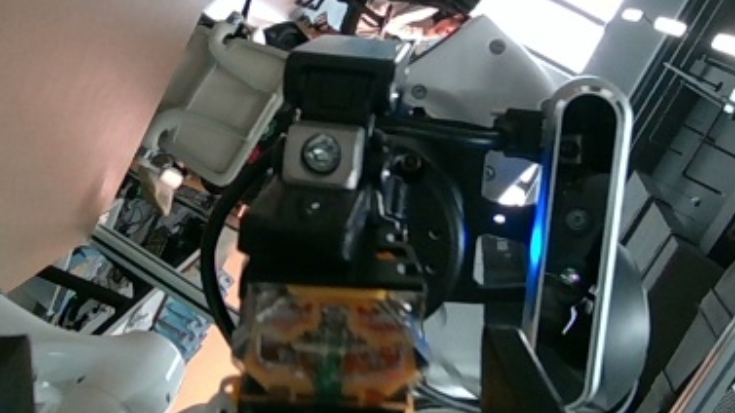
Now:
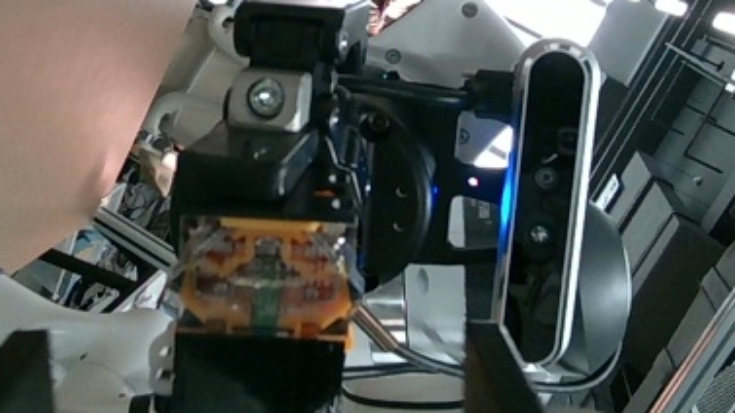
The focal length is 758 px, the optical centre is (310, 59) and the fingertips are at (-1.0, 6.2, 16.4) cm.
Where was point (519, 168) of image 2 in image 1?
[551, 209]
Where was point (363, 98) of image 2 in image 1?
[397, 139]
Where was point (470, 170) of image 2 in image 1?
[496, 207]
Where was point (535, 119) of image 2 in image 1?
[566, 160]
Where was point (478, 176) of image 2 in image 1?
[504, 213]
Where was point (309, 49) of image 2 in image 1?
[360, 102]
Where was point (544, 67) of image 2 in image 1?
[577, 109]
